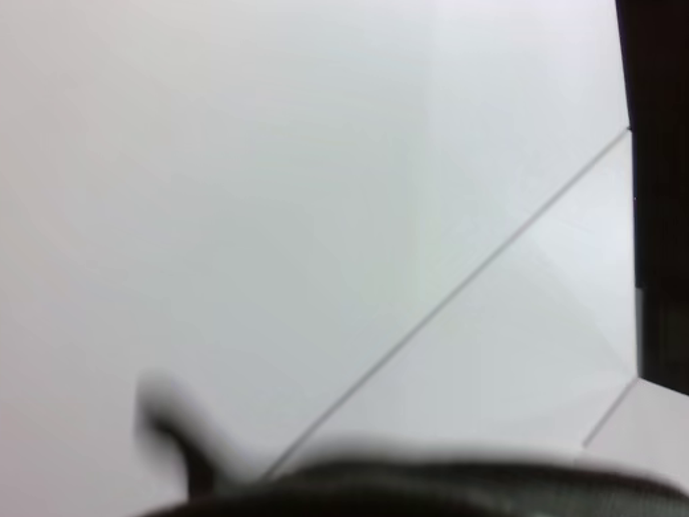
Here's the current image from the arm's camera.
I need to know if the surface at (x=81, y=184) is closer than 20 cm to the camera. No
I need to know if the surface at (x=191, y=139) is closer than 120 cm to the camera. Yes
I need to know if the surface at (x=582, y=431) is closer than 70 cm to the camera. No
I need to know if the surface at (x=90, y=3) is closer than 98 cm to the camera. Yes
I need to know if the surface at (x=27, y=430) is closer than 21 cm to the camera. No
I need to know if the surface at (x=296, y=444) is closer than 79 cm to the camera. Yes
